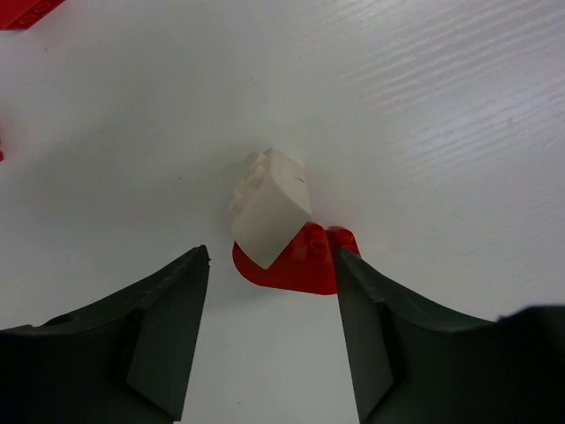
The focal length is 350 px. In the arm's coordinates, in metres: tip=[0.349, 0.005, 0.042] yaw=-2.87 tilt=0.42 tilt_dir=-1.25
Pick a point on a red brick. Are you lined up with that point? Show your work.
Red brick: at (305, 261)
Spot straight below the gripper: (270, 255)
Error right in the image ≈ 0.016 m
Error up in the image ≈ -0.007 m
Image right, in the arm's axes = (cos(yaw), sin(yaw)) = (cos(-2.87), sin(-2.87)) = (-0.963, -0.268)
Image up, in the arm's axes = (-sin(yaw), cos(yaw)) = (0.268, -0.963)
Move = error right * image right + error up * image up = 0.016 * (-0.963, -0.268) + (-0.007) * (0.268, -0.963) = (-0.017, 0.002) m
Target = tip + move = (0.349, 0.005) + (-0.017, 0.002) = (0.332, 0.007) m
Length of the move = sqrt((-0.017)^2 + 0.002^2) = 0.017 m
Lined up (within 0.02 m)? 0.017 < 0.02, so yes
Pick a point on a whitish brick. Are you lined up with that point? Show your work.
Whitish brick: at (269, 203)
Spot straight below the gripper: (270, 255)
Error right in the image ≈ 0.001 m
Error up in the image ≈ 0.026 m
Image right, in the arm's axes = (cos(yaw), sin(yaw)) = (cos(-2.87), sin(-2.87)) = (-0.963, -0.268)
Image up, in the arm's axes = (-sin(yaw), cos(yaw)) = (0.268, -0.963)
Move = error right * image right + error up * image up = 0.001 * (-0.963, -0.268) + 0.026 * (0.268, -0.963) = (0.006, -0.025) m
Target = tip + move = (0.349, 0.005) + (0.006, -0.025) = (0.355, -0.020) m
Length of the move = sqrt(0.006^2 + (-0.025)^2) = 0.026 m
Lined up (within 0.02 m)? 0.026 >= 0.02, so no
